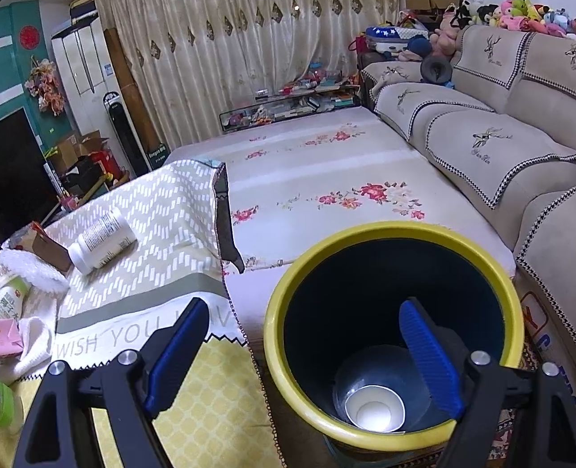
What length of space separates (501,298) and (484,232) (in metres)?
0.822

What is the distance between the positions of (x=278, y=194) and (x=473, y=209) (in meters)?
0.890

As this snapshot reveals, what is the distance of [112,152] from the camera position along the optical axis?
207.5 centimetres

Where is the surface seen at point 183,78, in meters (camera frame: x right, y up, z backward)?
(-1.066, 1.531, -2.278)

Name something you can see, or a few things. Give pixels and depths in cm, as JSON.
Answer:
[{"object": "beige sofa", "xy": [530, 151], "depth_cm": 64.9}, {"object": "white pill bottle", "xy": [103, 241], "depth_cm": 25.8}, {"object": "white paper cup", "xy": [374, 411], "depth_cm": 28.9}, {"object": "bin", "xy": [391, 330], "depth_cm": 38.4}]

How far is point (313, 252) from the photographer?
0.288m

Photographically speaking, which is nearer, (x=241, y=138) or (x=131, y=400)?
(x=131, y=400)

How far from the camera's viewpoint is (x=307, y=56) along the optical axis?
89.82 inches

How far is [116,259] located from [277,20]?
2.681m

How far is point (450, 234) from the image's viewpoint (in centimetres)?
25.8

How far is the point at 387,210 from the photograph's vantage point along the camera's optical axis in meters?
1.054

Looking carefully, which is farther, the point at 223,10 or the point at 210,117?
the point at 210,117

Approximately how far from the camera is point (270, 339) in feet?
0.721

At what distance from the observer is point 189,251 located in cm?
26.2

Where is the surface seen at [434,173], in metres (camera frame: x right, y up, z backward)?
(0.708, 0.293, -1.176)

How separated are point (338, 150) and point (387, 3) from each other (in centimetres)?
187.9

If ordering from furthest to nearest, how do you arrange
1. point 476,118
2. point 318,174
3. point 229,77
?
point 229,77 > point 318,174 > point 476,118

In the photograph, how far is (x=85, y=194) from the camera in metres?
1.626
